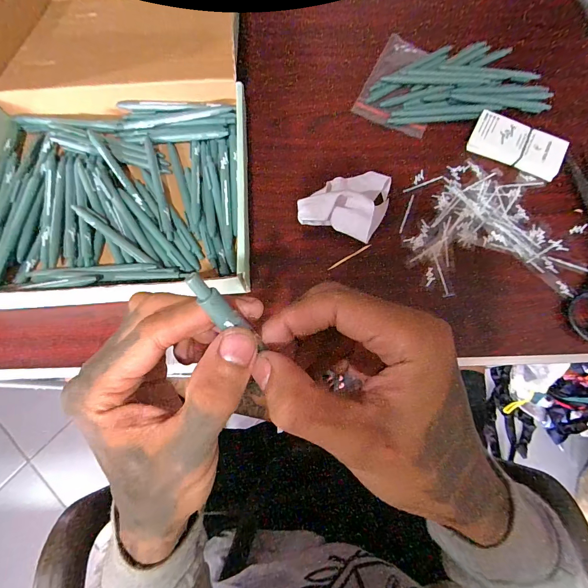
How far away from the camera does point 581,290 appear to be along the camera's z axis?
36.8 cm

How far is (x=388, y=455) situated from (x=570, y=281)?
1.199 ft

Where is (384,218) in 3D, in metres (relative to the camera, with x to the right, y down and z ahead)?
(0.109, -0.092, 0.405)

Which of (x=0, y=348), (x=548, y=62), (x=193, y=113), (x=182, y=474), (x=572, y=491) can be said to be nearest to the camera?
(x=182, y=474)

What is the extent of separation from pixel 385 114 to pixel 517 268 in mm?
251

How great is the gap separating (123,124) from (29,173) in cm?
12.2

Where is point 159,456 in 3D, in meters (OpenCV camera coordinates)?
(-0.058, 0.070, 0.144)

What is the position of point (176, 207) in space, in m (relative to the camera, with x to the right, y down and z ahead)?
(-0.142, -0.104, 0.402)

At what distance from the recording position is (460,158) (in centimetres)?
42.8

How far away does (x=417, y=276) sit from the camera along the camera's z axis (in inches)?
15.01

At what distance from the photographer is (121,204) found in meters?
0.380

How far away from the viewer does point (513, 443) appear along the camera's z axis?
0.937m

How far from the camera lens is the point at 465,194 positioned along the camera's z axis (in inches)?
16.09

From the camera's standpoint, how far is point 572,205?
1.303 feet

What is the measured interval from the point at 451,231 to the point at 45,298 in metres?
0.449

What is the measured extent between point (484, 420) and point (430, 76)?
882mm

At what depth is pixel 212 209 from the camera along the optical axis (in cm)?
37.8

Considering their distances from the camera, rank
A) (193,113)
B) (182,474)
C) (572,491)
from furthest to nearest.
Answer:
(572,491), (193,113), (182,474)

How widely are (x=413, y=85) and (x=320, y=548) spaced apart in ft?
1.952

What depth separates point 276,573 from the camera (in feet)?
1.229

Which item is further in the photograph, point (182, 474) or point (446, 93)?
point (446, 93)

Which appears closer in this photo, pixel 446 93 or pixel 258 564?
pixel 258 564

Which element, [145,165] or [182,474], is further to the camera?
[145,165]
